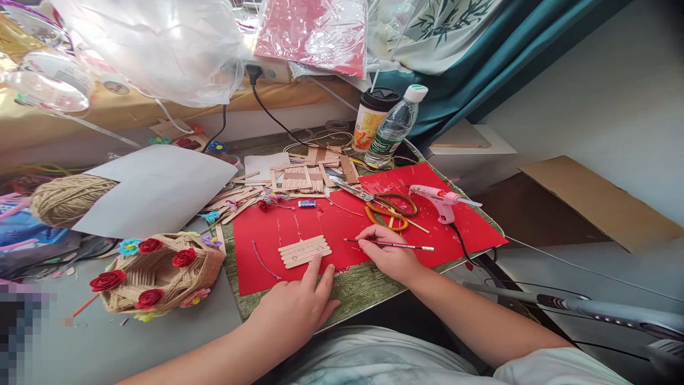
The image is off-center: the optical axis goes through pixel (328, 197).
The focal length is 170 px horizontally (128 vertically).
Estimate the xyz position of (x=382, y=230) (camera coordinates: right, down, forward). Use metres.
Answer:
(0.093, 0.077, 0.293)

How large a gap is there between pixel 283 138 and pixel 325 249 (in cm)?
42.0

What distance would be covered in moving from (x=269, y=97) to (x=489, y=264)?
4.880ft

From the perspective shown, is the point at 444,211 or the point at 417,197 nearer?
the point at 444,211

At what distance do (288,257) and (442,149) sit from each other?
663 mm

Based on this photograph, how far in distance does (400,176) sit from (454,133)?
438mm

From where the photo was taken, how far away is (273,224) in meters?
0.36

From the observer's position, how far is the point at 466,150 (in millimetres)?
606

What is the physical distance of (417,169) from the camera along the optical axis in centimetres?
45.4

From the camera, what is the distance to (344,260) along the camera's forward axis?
0.33 meters

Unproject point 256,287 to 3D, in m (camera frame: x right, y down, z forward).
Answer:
(-0.128, 0.211, 0.297)

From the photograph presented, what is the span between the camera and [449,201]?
328 mm

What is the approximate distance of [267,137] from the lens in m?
0.50

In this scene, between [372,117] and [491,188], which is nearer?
[372,117]

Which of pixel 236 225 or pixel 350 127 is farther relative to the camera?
pixel 350 127

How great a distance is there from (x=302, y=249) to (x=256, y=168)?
28.0 centimetres

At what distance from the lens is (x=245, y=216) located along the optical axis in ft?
1.20

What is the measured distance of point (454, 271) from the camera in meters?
0.95

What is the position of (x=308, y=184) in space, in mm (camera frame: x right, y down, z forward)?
(-48, -39, 397)

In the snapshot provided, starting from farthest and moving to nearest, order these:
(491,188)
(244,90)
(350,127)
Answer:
(491,188), (350,127), (244,90)

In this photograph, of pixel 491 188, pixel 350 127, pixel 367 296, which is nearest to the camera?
pixel 367 296

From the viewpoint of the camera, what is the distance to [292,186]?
394mm

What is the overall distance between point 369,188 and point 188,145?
1.371 ft
